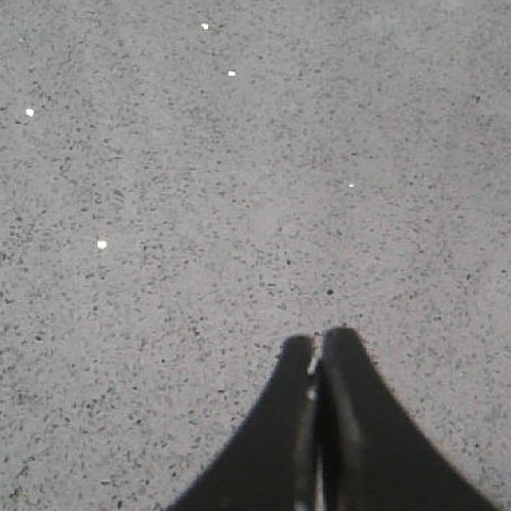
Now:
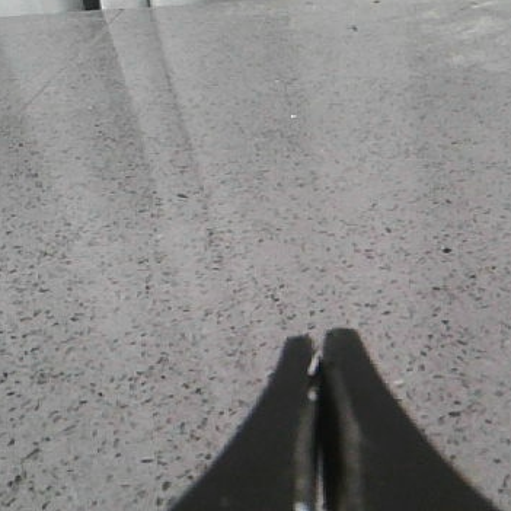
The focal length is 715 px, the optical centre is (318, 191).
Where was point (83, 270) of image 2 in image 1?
[40, 280]
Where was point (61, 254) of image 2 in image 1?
[18, 257]
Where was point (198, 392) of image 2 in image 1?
[138, 423]
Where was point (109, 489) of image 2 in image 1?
[81, 505]
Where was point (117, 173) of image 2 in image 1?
[57, 152]
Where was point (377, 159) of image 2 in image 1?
[288, 166]
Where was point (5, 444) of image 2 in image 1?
[1, 461]
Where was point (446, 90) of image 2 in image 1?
[358, 72]
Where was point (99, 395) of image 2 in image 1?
[66, 420]
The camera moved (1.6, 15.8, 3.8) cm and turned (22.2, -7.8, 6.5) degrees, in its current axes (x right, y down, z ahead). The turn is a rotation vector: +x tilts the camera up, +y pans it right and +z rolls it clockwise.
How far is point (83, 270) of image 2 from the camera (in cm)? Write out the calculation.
Match in image 1: (40, 280)
Lens distortion: small
Corrected for the turn = (40, 280) rotated by (-22.2, 7.8, -6.5) degrees = (147, 611)
Disparity in y = 611 - 270 = 341 px
Pixels from centre = 611 - 191 = 420 px
Depth = (focal length * move down - pixels from centre * move ahead) / disparity = (715 * 15.8 - 420 * 3.8) / 341 = (11297 - 1596) / 341 = 9701 / 341 = 28.4 cm
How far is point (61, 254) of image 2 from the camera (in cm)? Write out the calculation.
Match in image 1: (18, 257)
Lens distortion: small
Corrected for the turn = (18, 257) rotated by (-22.2, 7.8, -6.5) degrees = (124, 584)
Disparity in y = 584 - 254 = 330 px
Pixels from centre = 584 - 191 = 393 px
Depth = (focal length * move down - pixels from centre * move ahead) / disparity = (715 * 15.8 - 393 * 3.8) / 330 = (11297 - 1493.4) / 330 = 9803.6 / 330 = 29.7 cm
